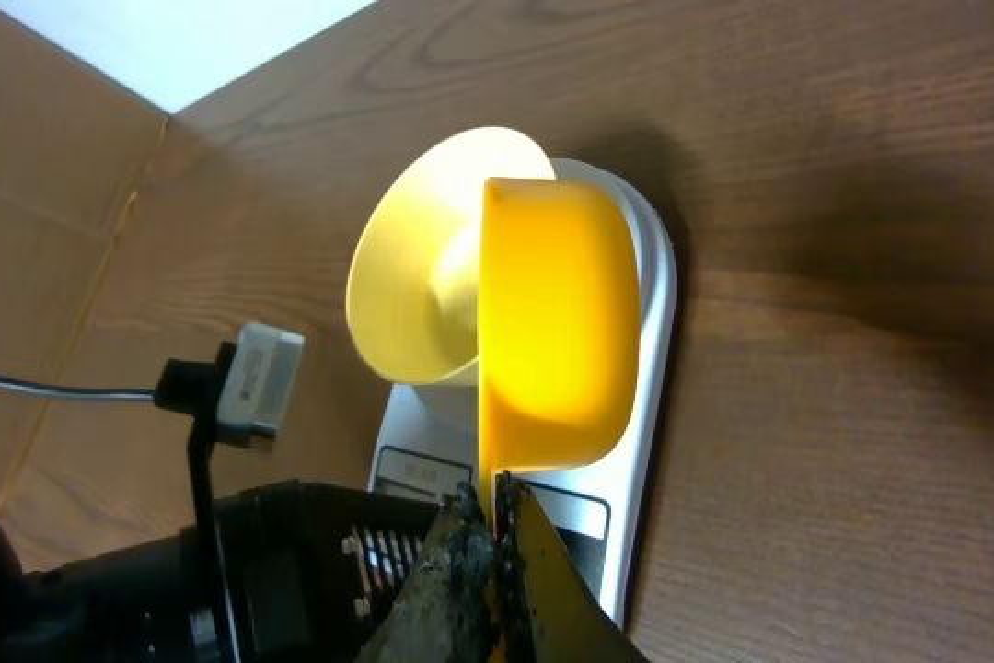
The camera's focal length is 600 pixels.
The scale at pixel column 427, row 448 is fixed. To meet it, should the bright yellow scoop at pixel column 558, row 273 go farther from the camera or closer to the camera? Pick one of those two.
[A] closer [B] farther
[B] farther
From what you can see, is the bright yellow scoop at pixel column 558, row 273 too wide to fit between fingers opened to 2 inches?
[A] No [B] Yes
[A] No
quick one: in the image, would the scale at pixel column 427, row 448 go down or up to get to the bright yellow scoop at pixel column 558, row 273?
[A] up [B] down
[A] up
